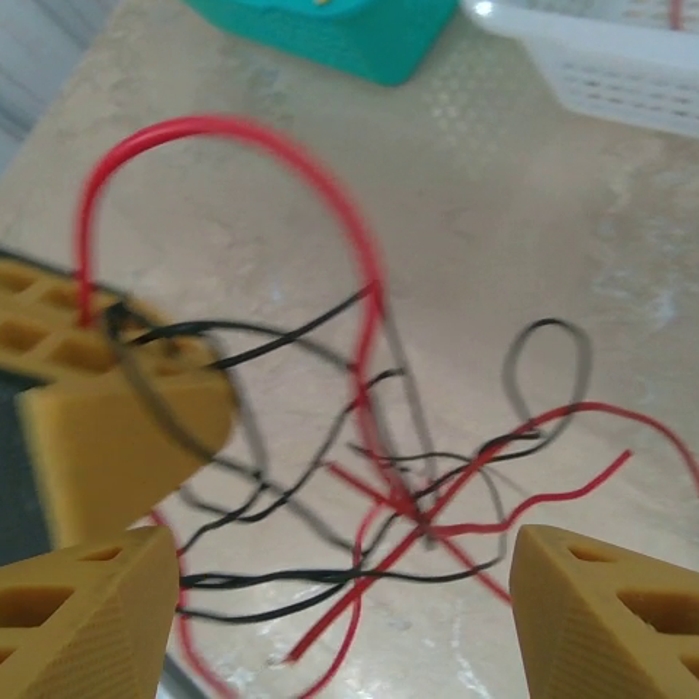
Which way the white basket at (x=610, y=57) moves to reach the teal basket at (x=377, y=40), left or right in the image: left.
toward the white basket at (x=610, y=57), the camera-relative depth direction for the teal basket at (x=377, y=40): closer
